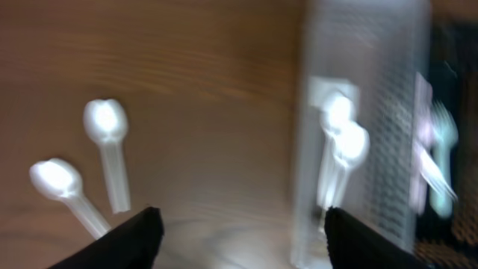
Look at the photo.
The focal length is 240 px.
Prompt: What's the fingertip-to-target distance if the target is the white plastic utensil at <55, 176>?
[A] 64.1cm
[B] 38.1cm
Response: B

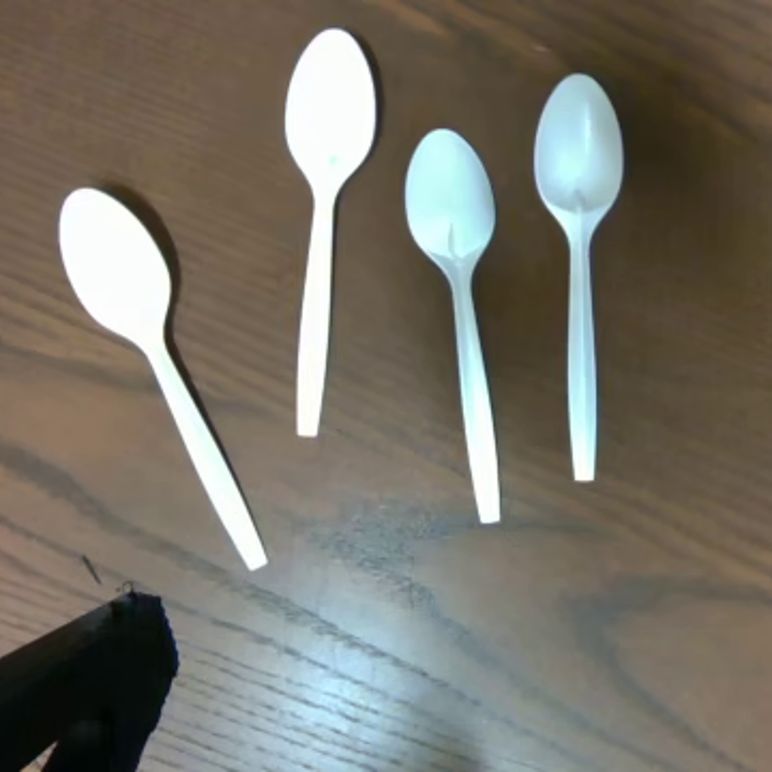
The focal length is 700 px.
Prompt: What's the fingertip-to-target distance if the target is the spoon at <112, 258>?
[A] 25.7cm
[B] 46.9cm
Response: A

